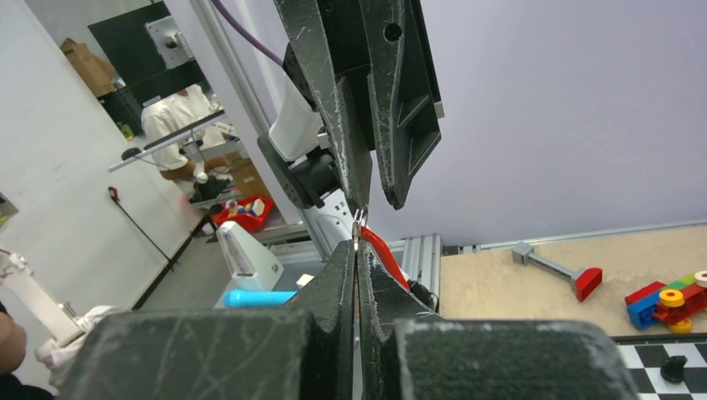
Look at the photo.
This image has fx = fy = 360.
point (451,211) depth value - 85.1 centimetres.
point (113,142) depth estimate - 253.7 centimetres.
Euclidean distance point (166,24) to point (113,142) - 199.2 centimetres.
depth of point (599,100) - 64.6 centimetres.
viewer distance to point (535,175) - 75.4 centimetres.
point (49,265) distance from viewpoint - 202.1 centimetres.
measured distance point (547,317) to point (599,100) - 40.1 centimetres.
3D distance between point (535,175) and point (49,265) - 250.5 centimetres.
